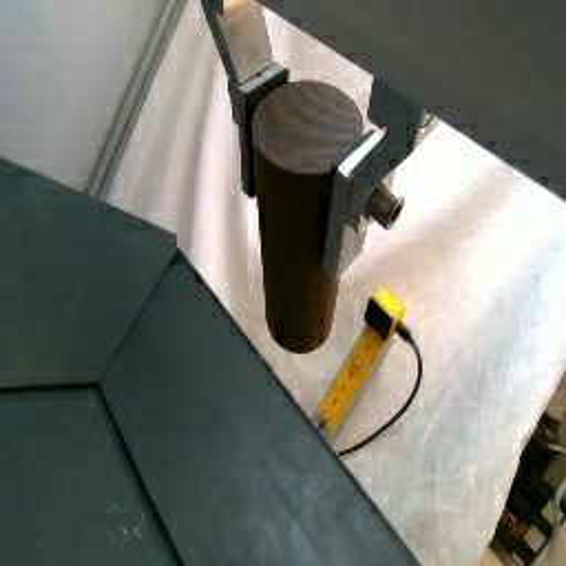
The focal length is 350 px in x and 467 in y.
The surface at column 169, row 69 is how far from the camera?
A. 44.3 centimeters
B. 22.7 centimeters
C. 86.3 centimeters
C
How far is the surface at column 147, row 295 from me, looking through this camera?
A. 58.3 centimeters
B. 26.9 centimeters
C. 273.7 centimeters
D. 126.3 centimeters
A
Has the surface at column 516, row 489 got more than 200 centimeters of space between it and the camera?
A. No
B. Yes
B
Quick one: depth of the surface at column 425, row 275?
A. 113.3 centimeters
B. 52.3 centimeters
B
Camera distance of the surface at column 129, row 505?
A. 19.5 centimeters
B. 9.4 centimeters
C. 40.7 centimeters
C
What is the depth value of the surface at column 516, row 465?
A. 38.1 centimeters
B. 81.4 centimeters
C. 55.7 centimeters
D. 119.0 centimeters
A
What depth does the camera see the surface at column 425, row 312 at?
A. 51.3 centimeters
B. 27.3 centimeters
A
